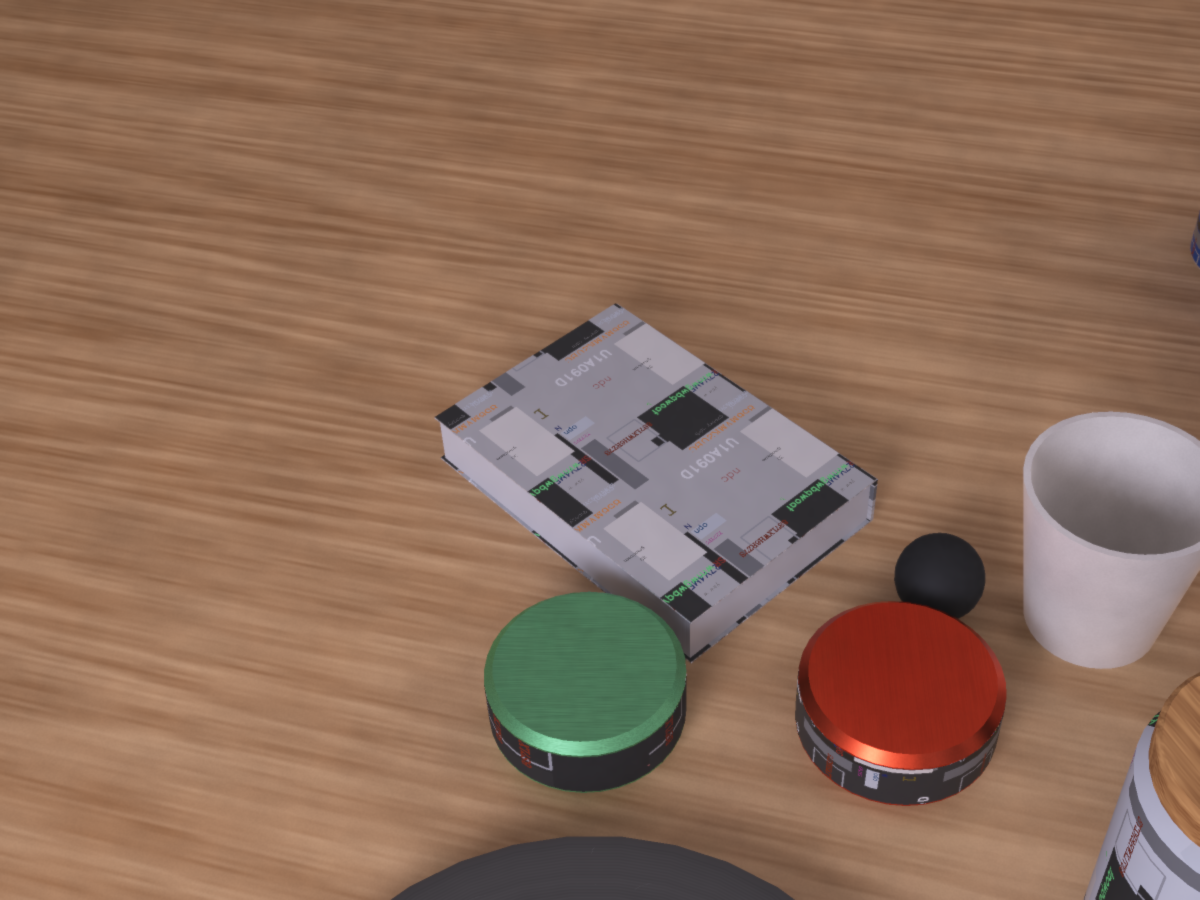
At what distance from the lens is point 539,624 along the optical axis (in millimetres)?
687

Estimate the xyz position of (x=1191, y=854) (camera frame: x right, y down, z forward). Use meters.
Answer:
(0.183, 0.125, 0.496)

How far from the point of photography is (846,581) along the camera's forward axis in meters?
0.742

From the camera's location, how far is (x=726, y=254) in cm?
91.4

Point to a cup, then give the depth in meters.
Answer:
[1115, 508], 0.715 meters

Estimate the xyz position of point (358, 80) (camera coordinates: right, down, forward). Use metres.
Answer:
(-0.159, -0.243, 1.056)

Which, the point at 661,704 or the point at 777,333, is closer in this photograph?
the point at 661,704

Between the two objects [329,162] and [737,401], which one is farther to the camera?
[329,162]

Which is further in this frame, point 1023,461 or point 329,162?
point 329,162

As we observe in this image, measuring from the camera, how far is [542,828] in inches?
25.87

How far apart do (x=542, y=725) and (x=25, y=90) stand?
0.648 m

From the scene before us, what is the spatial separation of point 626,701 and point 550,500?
12.3 centimetres

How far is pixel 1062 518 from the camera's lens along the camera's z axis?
0.718 metres

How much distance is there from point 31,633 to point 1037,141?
0.640 m

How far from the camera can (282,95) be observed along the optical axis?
1047 mm

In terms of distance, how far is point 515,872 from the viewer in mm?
624

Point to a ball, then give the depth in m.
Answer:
[940, 574], 0.696 m

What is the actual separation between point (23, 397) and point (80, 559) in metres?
0.128

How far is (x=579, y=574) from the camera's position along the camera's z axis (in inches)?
29.58
